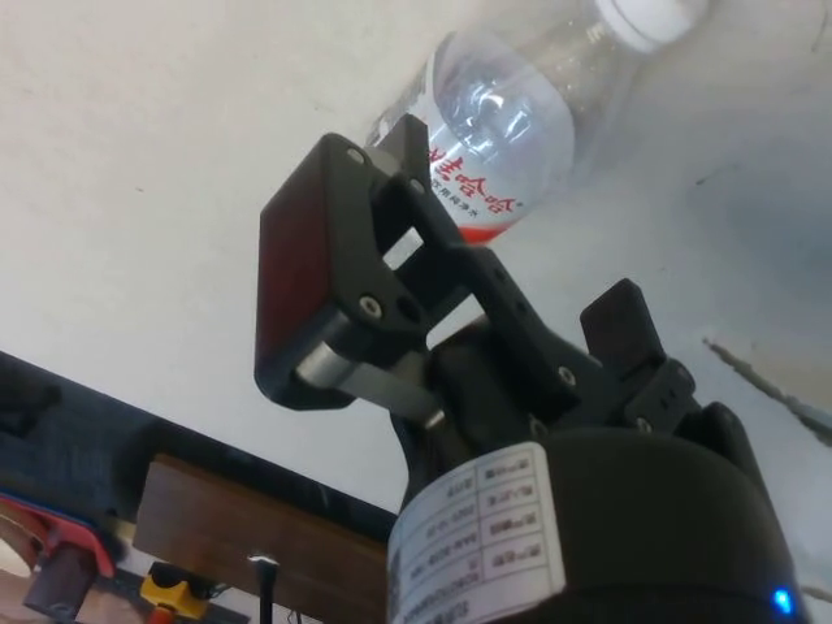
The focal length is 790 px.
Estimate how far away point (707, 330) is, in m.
0.39
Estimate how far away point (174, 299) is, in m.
0.50
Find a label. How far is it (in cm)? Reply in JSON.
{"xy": [484, 202], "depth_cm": 27.4}
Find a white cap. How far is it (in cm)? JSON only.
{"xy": [648, 25], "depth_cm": 22.6}
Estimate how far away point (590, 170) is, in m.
0.33
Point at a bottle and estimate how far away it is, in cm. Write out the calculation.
Position in the image: (518, 94)
Endpoints: (475, 27), (603, 133)
Span in pixels = √((603 − 475)² + (133 − 27)²) = 166 px
True span ≈ 5.5 cm
Depth = focal length × true span / span in pixels = 790 × 5.5 / 166 = 26.2 cm
